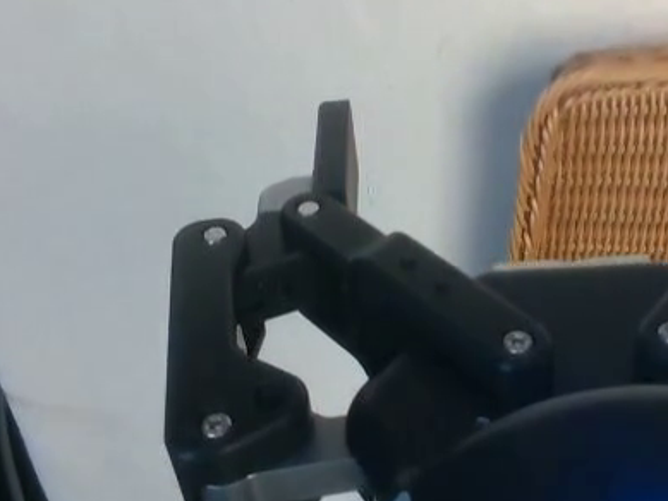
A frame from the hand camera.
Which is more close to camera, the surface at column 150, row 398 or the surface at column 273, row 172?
surface at column 273, row 172
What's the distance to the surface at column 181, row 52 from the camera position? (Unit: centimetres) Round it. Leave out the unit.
55
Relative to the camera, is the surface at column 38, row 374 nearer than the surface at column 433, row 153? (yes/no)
No.
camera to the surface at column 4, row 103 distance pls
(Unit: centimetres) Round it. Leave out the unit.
58
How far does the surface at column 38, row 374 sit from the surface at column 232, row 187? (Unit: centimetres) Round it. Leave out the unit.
21
